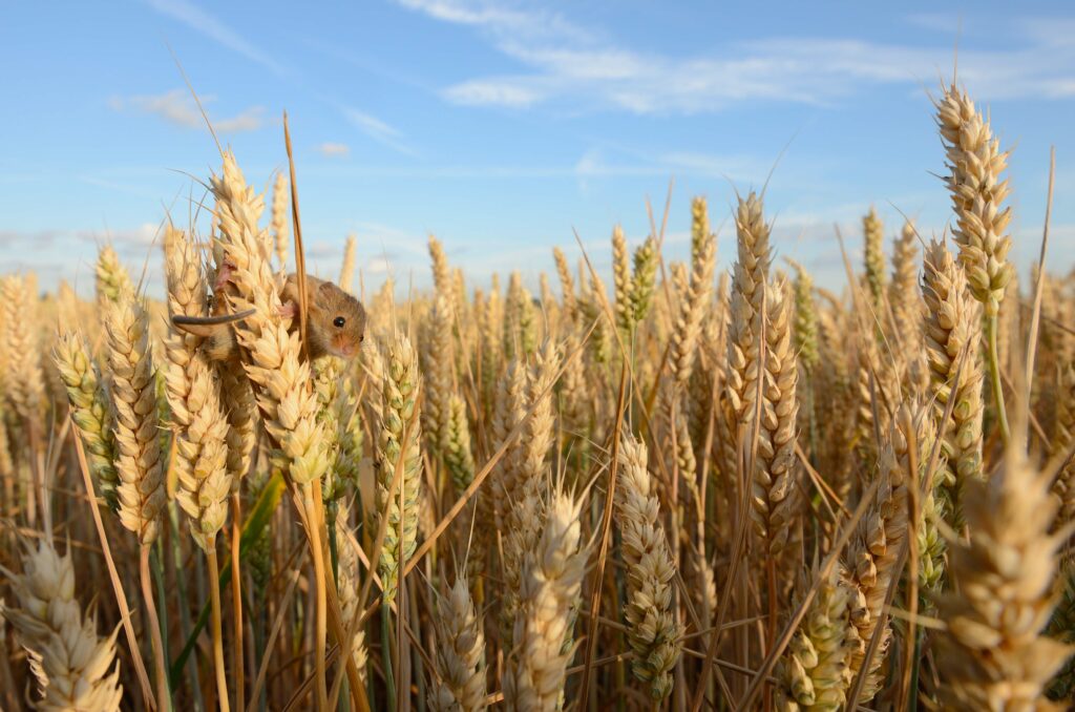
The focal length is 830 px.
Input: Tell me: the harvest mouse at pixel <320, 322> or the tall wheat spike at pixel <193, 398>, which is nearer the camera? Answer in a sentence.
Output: Weighing the harvest mouse at pixel <320, 322> against the tall wheat spike at pixel <193, 398> for camera distance, the nearer is the tall wheat spike.
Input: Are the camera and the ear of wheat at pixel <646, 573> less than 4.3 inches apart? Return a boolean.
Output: False
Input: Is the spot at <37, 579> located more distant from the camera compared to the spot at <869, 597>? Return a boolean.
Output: False
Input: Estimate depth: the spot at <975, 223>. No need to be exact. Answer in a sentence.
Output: Looking through the camera, the spot at <975, 223> is about 11 inches away.
